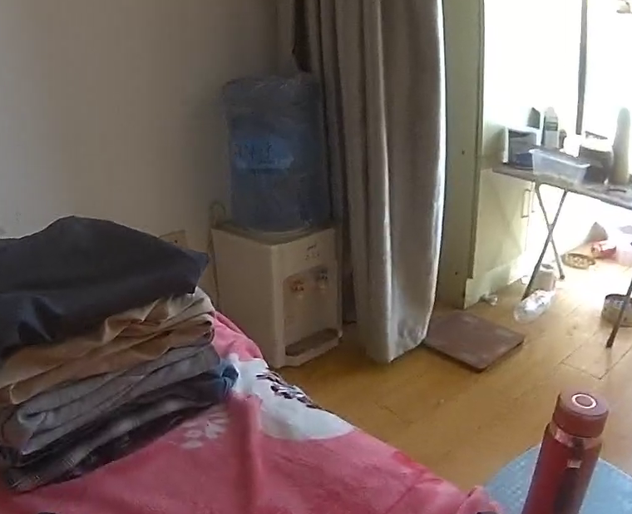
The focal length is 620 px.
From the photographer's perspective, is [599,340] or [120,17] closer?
[120,17]

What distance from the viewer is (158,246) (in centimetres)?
53.9

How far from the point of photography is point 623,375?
4.968 feet

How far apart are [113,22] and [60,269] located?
0.90 meters

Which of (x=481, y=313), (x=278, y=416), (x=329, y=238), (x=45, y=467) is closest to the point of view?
(x=45, y=467)

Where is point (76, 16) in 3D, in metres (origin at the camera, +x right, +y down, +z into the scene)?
(-0.491, -0.535, 1.194)

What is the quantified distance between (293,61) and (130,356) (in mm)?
1155

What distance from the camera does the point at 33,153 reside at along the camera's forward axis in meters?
1.21

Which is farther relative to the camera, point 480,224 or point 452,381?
point 480,224

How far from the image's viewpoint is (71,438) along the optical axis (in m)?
0.49

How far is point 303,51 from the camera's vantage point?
1497mm

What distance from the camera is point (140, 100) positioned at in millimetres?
1352

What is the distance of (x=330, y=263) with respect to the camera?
156.4cm

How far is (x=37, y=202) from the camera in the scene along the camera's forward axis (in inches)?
48.65

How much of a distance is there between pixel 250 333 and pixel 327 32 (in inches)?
30.46

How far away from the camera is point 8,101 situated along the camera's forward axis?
1.14 meters

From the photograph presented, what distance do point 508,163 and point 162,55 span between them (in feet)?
3.22

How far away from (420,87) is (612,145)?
0.62 m

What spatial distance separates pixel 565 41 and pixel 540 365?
111.5cm

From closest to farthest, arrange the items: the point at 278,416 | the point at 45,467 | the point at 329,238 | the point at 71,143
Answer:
the point at 45,467 → the point at 278,416 → the point at 71,143 → the point at 329,238

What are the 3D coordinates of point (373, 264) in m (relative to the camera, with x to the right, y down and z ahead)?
(0.137, 0.015, 1.482)

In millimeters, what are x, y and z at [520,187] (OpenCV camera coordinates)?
(635, -232, 1864)

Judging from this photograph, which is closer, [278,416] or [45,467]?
[45,467]
